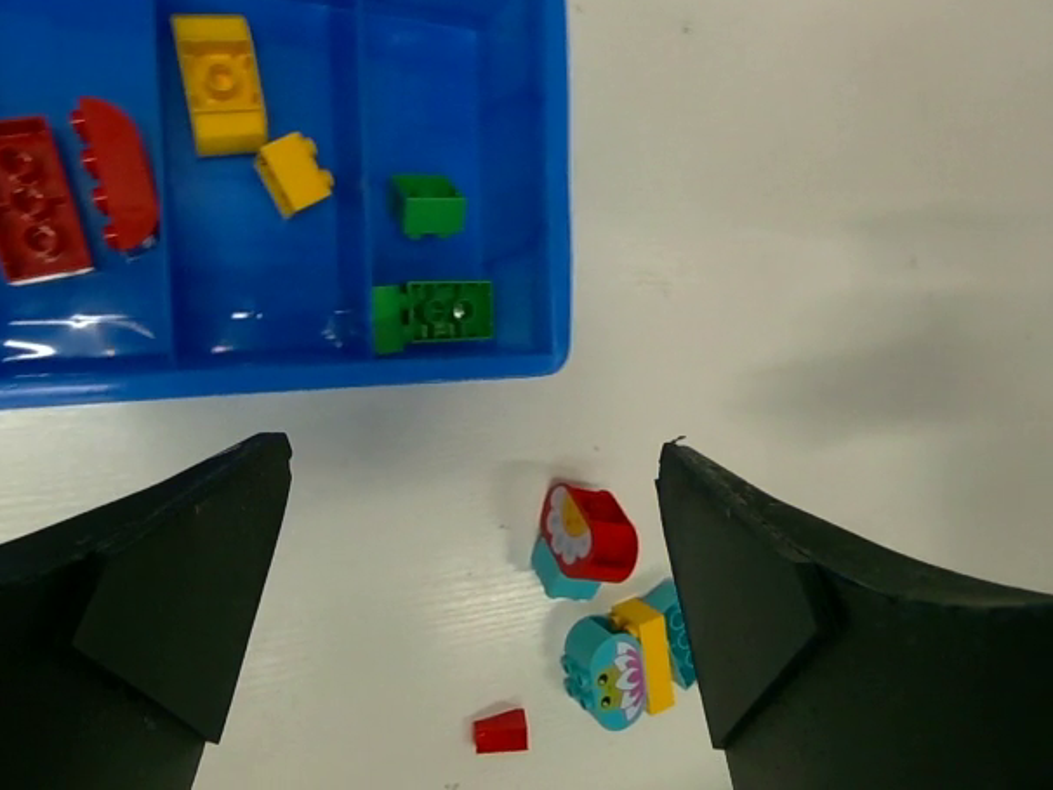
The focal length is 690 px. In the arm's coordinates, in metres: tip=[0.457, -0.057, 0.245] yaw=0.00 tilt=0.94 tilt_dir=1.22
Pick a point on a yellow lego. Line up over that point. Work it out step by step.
Yellow lego: at (225, 96)
Spot straight below the gripper: (300, 403)
Error right in the image: about -0.039 m
Error up in the image: about 0.141 m
Image right, in the arm's axes = (cos(yaw), sin(yaw)) = (cos(0.00), sin(0.00)) = (1.000, 0.000)
Image up, in the arm's axes = (-sin(yaw), cos(yaw)) = (0.000, 1.000)
Move = error right * image right + error up * image up = -0.039 * (1.000, 0.000) + 0.141 * (0.000, 1.000) = (-0.039, 0.141) m
New position = tip + move = (0.457, -0.057) + (-0.039, 0.141) = (0.418, 0.084) m
Distance to move = sqrt((-0.039)^2 + 0.141^2) = 0.146 m
Already lined up (within 0.02 m)? 0.146 >= 0.02, so no
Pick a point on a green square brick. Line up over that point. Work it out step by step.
Green square brick: at (430, 207)
Spot straight below the gripper: (300, 403)
Error right in the image: about 0.056 m
Error up in the image: about 0.099 m
Image right, in the arm's axes = (cos(yaw), sin(yaw)) = (cos(0.00), sin(0.00)) = (1.000, 0.000)
Image up, in the arm's axes = (-sin(yaw), cos(yaw)) = (0.000, 1.000)
Move = error right * image right + error up * image up = 0.056 * (1.000, 0.000) + 0.099 * (0.000, 1.000) = (0.056, 0.099) m
New position = tip + move = (0.457, -0.057) + (0.056, 0.099) = (0.513, 0.042) m
Distance to move = sqrt(0.056^2 + 0.099^2) = 0.114 m
Already lined up (within 0.02 m)? 0.114 >= 0.02, so no
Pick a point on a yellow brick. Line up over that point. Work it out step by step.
Yellow brick: at (633, 615)
Spot straight below the gripper: (300, 403)
Error right in the image: about 0.205 m
Error up in the image: about -0.138 m
Image right, in the arm's axes = (cos(yaw), sin(yaw)) = (cos(0.00), sin(0.00)) = (1.000, 0.000)
Image up, in the arm's axes = (-sin(yaw), cos(yaw)) = (0.000, 1.000)
Move = error right * image right + error up * image up = 0.205 * (1.000, 0.000) + (-0.138) * (0.000, 1.000) = (0.205, -0.138) m
New position = tip + move = (0.457, -0.057) + (0.205, -0.138) = (0.662, -0.195) m
Distance to move = sqrt(0.205^2 + (-0.138)^2) = 0.247 m
Already lined up (within 0.02 m)? 0.247 >= 0.02, so no
